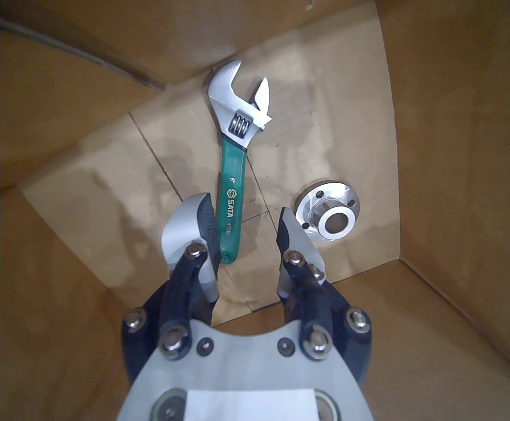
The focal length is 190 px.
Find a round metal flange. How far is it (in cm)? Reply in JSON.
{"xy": [326, 209], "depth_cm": 14.6}
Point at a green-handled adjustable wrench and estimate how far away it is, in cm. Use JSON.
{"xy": [240, 119], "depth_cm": 12.6}
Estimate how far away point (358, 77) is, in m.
0.13
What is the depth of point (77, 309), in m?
0.15
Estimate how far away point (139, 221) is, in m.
0.16
